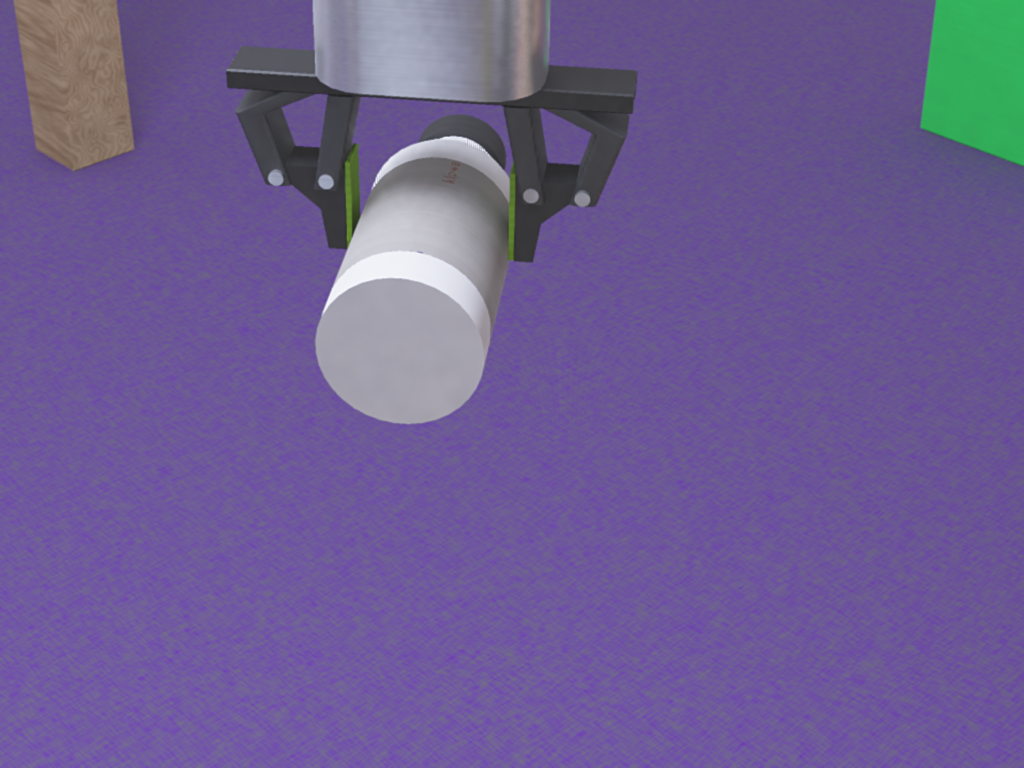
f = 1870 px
Given the point at [624, 325] and the point at [343, 343], return the one closer to the camera. point at [343, 343]
Given the point at [743, 559] and the bottle at [421, 277], return the one closer to the camera. bottle at [421, 277]
Given the point at [319, 182] and the point at [64, 310], return the one closer to the camera. point at [319, 182]
